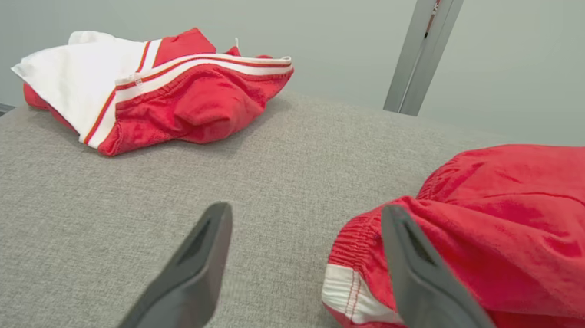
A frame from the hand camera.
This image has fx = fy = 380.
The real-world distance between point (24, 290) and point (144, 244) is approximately 6.2 cm.
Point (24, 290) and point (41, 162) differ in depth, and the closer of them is point (24, 290).
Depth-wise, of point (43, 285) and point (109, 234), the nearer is point (43, 285).
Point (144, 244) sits 21.6 cm from the camera.
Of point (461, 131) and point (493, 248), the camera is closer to point (493, 248).
